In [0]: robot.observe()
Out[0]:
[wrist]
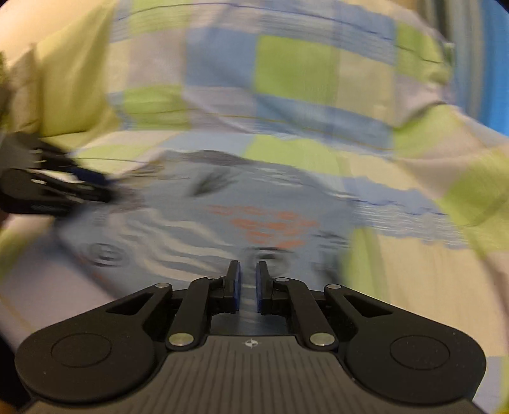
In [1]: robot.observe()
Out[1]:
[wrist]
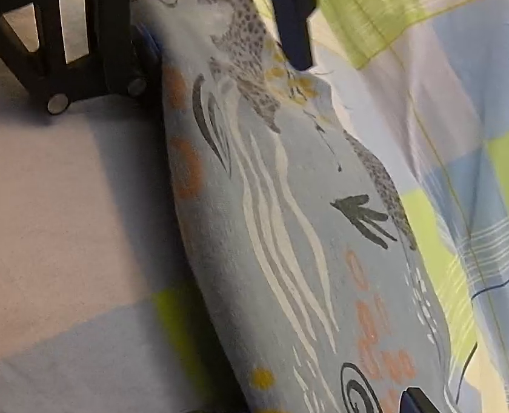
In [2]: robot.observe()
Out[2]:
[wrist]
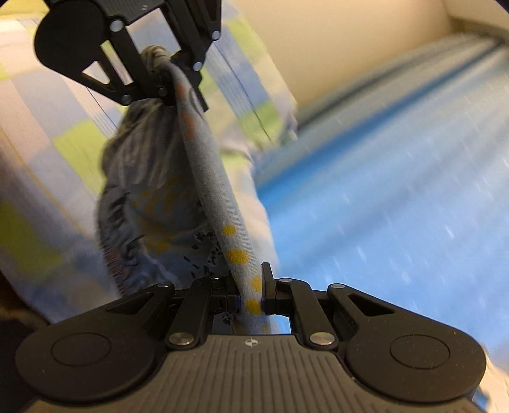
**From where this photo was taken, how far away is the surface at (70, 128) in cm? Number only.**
32.1

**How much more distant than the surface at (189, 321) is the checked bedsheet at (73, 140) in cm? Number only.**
25.6

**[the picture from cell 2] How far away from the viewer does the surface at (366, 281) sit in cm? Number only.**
56.2

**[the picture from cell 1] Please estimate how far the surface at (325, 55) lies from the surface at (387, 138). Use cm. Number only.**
11.9

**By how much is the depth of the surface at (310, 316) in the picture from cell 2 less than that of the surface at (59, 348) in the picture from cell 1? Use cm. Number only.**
4.3

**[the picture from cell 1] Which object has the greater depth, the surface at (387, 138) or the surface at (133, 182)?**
surface at (387, 138)

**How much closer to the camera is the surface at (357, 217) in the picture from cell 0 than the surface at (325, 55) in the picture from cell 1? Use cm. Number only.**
16.5

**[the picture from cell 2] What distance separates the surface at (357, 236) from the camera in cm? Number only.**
61.2

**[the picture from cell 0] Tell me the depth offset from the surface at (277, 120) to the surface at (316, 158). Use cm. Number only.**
-7.4

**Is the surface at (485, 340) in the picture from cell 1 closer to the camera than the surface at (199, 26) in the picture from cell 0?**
No.

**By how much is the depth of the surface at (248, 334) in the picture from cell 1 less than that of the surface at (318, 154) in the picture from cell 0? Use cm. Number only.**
31.0

